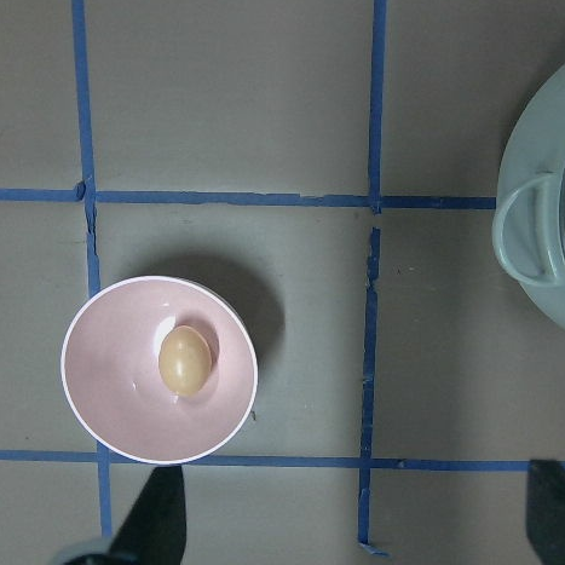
If we want the gripper farther from the pink bowl at 120,401, do we nudge it right or left?

right

Is the egg more than 70 cm distant from the gripper fingertips along a straight line? (Y/N)

N

